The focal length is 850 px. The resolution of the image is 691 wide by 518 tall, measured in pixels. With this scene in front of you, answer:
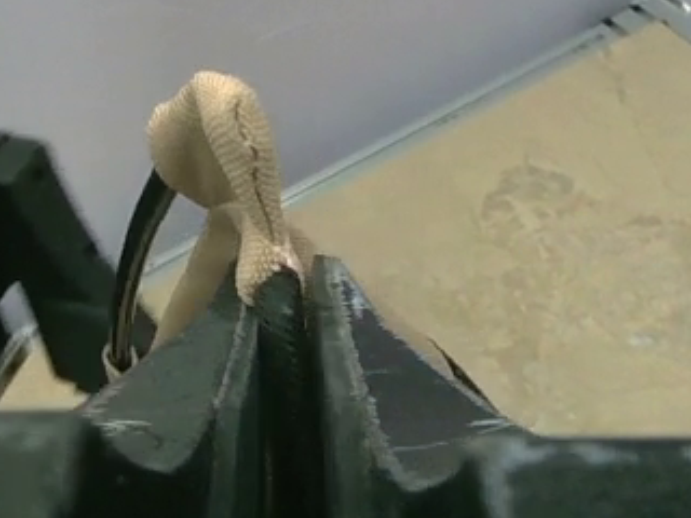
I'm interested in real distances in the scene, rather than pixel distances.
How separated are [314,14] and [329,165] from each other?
152 millimetres

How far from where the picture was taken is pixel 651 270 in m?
0.596

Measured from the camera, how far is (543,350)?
58.1cm

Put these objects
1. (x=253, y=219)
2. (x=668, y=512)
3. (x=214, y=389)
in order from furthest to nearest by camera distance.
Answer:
(x=253, y=219)
(x=214, y=389)
(x=668, y=512)

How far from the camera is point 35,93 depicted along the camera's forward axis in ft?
1.995

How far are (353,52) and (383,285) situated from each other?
20.1cm

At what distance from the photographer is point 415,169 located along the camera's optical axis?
703 millimetres

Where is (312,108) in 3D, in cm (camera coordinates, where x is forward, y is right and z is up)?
(72.2, -2.9, 12.9)

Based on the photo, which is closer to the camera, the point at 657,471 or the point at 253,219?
the point at 657,471

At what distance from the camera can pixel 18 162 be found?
9.59 inches

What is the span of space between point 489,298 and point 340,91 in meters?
0.228

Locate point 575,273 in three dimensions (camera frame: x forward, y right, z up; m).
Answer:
(0.609, 0.161, -0.009)

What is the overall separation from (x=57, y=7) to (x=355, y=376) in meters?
0.551

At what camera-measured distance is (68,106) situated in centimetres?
62.6

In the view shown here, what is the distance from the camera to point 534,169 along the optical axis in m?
0.673

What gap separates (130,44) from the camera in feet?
2.007

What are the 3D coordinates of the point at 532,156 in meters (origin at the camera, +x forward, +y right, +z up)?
(0.681, 0.148, 0.082)

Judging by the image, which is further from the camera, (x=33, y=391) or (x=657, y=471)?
(x=33, y=391)

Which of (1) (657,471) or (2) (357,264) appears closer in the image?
(1) (657,471)

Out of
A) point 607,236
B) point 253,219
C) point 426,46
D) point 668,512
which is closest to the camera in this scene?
point 668,512

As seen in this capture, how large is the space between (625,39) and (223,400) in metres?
0.724

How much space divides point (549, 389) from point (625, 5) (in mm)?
410

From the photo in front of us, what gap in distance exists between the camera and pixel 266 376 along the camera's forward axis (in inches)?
4.19
